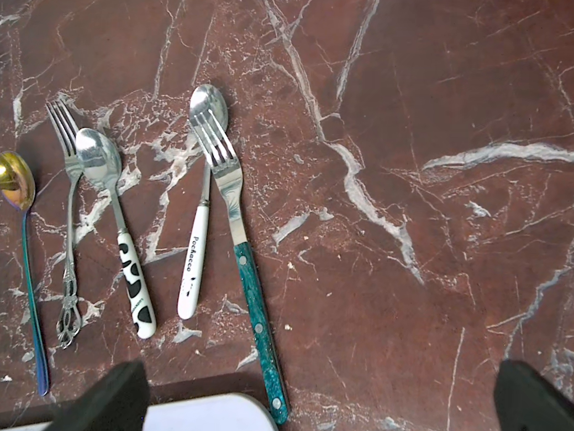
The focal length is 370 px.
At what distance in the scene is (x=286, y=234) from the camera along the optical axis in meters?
0.289

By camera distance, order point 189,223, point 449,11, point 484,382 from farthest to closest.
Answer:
point 189,223, point 449,11, point 484,382

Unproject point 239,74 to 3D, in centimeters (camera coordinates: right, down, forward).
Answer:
(-4.1, -11.7, 32.2)

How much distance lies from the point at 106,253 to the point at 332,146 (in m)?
0.218

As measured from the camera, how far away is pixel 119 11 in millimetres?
383

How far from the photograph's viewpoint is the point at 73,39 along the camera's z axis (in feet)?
1.313

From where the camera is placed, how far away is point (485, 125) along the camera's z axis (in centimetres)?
24.6

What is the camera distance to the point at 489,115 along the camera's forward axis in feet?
0.804

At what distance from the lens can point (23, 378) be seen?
360 millimetres

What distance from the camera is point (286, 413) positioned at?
26.8 cm

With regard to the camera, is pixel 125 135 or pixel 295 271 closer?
pixel 295 271

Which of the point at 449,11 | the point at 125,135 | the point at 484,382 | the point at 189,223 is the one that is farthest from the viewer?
the point at 125,135

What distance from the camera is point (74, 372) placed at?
0.342 metres

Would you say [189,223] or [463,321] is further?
[189,223]

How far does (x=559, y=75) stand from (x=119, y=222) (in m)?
0.362

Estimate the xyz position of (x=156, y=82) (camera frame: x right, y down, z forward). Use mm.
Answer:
(-122, -119, 353)

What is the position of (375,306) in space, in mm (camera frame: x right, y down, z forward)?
(62, 57, 260)

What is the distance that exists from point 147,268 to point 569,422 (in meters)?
0.308

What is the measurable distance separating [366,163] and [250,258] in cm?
10.9

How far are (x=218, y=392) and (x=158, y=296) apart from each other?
0.281 feet

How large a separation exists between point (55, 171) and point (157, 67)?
0.139 metres

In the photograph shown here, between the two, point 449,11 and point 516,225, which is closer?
point 516,225

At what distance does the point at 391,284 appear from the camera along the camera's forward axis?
25.8 centimetres
